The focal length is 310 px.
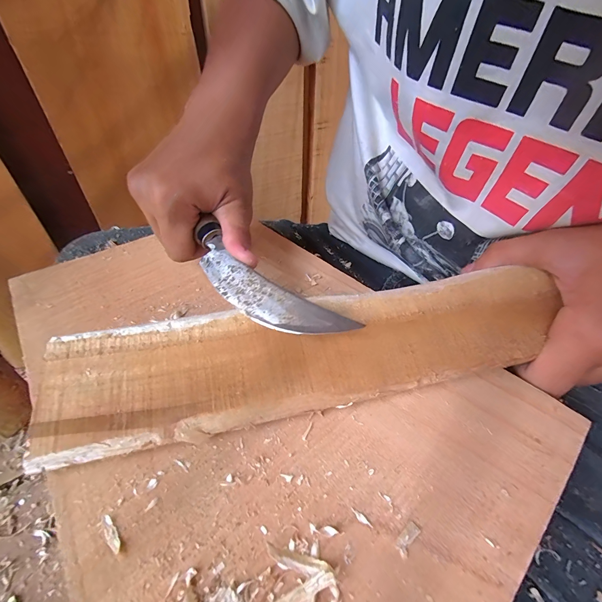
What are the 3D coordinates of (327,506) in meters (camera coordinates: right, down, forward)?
(0.011, 0.082, 0.123)

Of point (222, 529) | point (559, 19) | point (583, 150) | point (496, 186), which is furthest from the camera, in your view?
point (496, 186)

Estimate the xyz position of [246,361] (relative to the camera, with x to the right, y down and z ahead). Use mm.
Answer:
(-27, 29, 150)

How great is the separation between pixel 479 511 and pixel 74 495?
0.16 m

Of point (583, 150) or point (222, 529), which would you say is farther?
point (583, 150)

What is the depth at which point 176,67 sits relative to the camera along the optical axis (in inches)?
13.48

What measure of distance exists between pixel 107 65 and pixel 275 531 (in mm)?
425

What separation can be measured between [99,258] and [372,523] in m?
0.27

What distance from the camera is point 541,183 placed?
0.605 ft

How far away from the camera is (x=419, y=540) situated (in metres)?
0.11

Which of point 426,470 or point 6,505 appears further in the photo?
point 6,505

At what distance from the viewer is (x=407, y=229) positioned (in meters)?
0.27

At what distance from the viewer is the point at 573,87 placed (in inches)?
6.04

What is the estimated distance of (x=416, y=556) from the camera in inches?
4.32

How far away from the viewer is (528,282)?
0.19 meters

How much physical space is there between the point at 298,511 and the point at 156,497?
58mm

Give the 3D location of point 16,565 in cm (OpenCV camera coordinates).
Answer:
(-26.0, 24.1, 28.1)

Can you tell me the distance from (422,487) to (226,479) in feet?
0.27

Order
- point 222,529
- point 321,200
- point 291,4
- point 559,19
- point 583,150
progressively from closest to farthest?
point 222,529 → point 559,19 → point 583,150 → point 291,4 → point 321,200

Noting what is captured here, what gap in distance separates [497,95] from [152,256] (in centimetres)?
26.7

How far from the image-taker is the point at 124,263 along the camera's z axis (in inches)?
10.03

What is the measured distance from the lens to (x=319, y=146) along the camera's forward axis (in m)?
0.50
